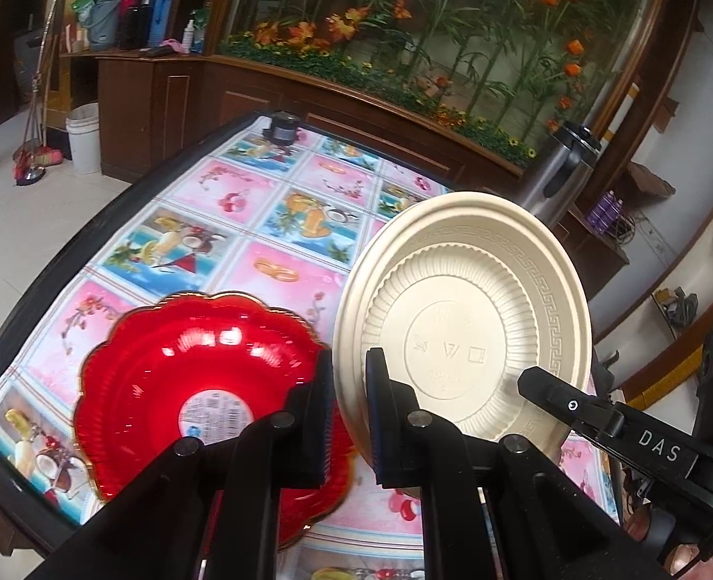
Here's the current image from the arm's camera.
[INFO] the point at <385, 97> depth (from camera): 1170 millimetres.
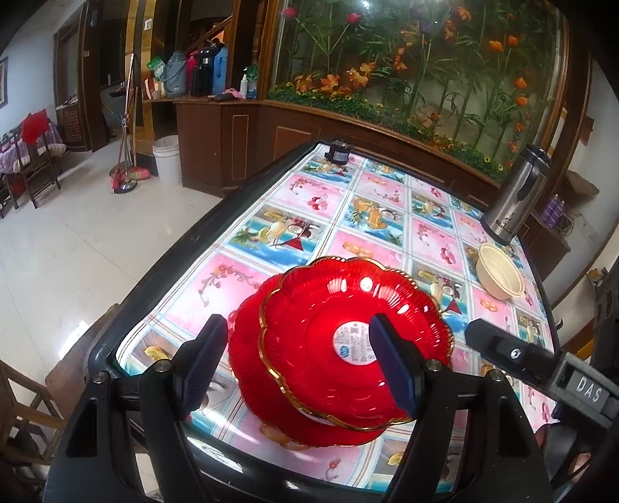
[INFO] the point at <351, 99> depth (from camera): 1167 millimetres.
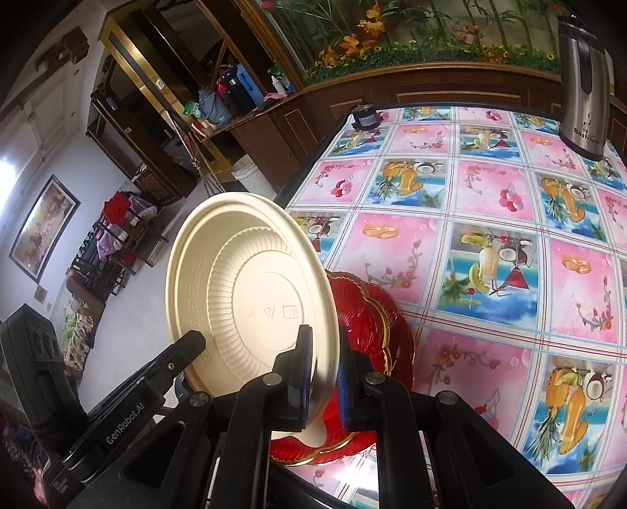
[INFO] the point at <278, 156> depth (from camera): 1561 millimetres.
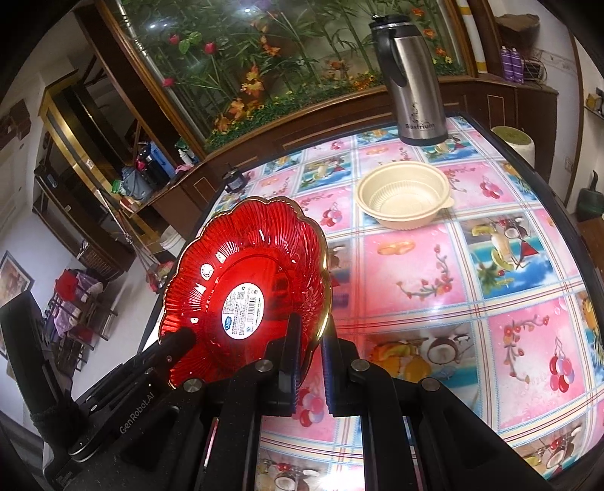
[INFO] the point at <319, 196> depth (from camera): 456 millimetres.
